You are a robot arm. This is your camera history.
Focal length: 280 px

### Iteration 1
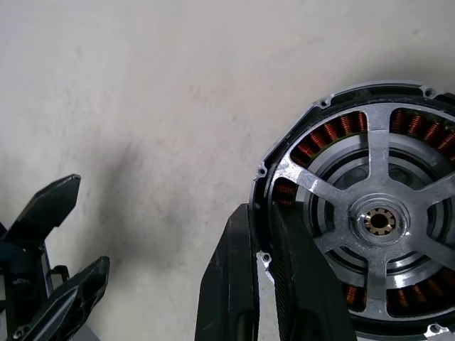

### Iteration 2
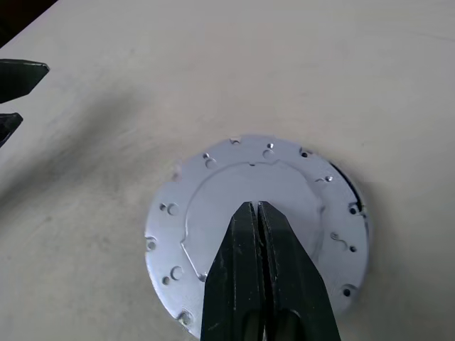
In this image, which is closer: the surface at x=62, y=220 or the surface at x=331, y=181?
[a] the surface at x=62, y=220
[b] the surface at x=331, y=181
b
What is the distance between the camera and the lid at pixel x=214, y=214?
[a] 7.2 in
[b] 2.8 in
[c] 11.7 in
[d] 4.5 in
d
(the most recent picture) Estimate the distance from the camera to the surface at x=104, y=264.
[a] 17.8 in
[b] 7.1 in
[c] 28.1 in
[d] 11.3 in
b
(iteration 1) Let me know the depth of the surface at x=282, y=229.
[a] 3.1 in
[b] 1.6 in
a
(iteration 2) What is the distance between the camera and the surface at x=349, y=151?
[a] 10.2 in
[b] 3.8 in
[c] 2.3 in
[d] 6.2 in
d
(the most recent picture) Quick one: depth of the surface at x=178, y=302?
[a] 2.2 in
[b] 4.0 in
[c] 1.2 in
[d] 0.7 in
b
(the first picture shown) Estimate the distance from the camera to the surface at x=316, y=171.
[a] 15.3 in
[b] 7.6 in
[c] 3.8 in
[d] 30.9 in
c
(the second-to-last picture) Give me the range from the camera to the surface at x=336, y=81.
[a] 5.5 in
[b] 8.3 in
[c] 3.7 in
a
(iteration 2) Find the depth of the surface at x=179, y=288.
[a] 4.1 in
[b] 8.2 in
a
